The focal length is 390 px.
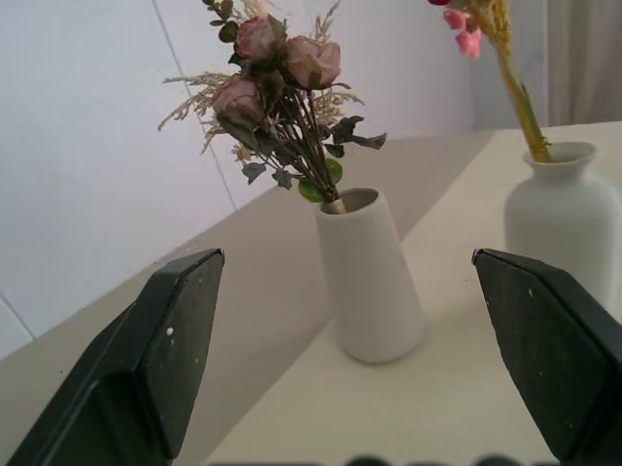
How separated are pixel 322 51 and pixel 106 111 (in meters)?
0.475

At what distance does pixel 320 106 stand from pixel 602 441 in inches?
10.05

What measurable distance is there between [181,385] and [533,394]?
71 mm

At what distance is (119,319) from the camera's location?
6.7 cm

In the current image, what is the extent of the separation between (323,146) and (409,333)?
17.3 centimetres

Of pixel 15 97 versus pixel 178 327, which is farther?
pixel 15 97

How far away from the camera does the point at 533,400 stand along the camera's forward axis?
0.079 m

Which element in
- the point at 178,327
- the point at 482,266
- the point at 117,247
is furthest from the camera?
the point at 117,247

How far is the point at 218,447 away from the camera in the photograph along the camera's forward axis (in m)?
0.305

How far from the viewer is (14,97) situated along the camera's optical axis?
502 millimetres

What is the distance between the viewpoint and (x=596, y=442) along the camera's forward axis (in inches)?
2.51

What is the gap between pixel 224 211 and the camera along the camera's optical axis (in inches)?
31.01

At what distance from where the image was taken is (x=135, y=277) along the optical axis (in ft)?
2.131

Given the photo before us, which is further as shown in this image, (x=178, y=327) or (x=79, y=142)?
(x=79, y=142)

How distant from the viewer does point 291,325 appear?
1.354ft

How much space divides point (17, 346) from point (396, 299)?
1.808 feet

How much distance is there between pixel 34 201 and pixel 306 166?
455 millimetres

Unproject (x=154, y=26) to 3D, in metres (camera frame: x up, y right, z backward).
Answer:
(0.346, -0.261, -0.625)

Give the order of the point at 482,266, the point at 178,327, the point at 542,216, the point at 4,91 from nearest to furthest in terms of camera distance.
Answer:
the point at 178,327 < the point at 482,266 < the point at 542,216 < the point at 4,91

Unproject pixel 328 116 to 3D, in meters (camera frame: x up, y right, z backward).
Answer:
(0.088, 0.012, -0.284)

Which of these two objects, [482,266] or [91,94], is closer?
[482,266]

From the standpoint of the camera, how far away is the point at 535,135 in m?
0.271

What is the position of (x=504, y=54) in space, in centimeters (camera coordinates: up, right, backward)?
(12.3, 13.1, -25.7)
